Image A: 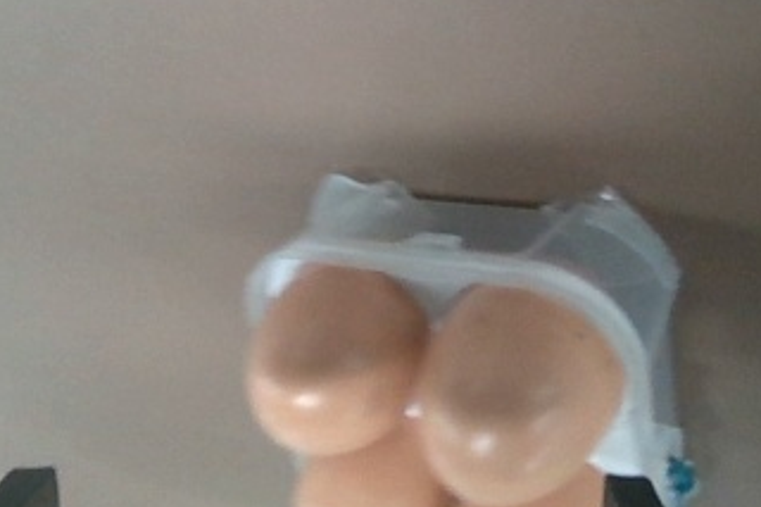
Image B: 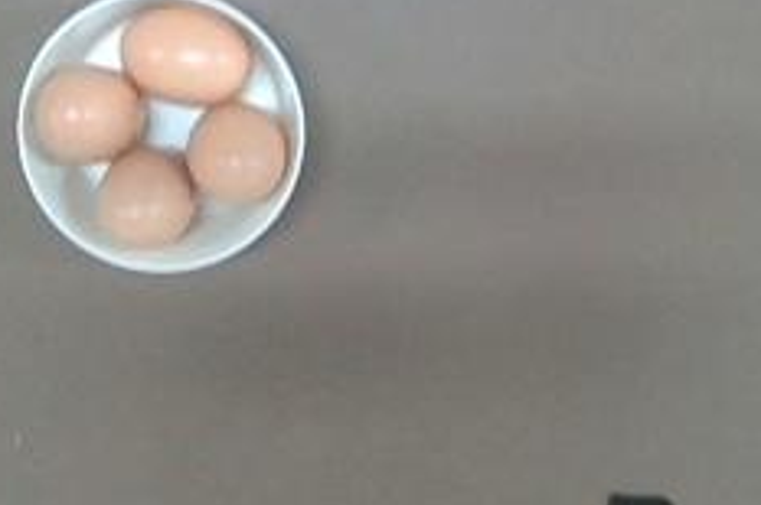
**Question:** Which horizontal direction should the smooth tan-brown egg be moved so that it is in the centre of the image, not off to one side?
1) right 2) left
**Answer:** 1

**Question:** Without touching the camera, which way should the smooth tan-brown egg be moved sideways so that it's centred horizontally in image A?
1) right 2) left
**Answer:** 2

